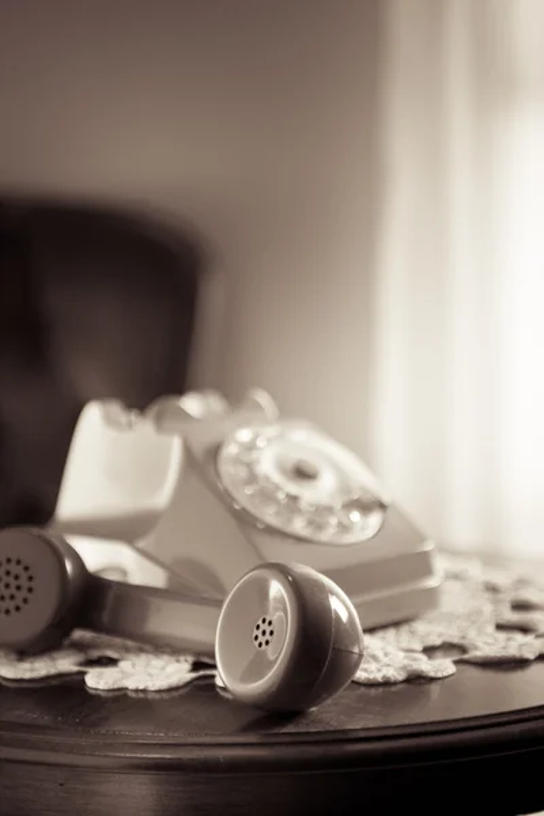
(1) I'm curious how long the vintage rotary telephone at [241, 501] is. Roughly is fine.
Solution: 22 centimeters
